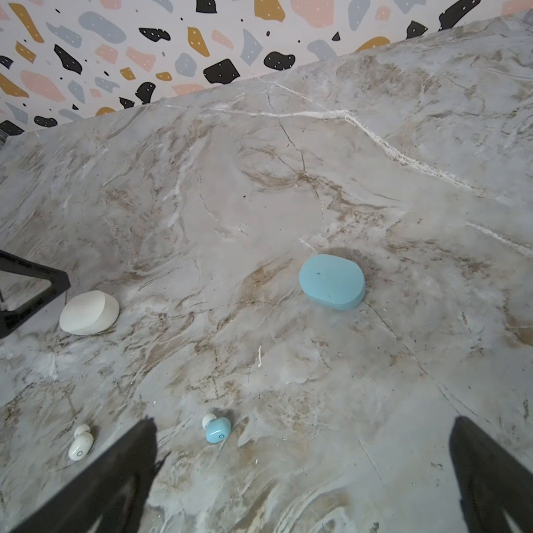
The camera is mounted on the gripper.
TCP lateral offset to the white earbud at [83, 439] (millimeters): left: 208
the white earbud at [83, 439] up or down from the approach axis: down
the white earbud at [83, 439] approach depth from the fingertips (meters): 0.118
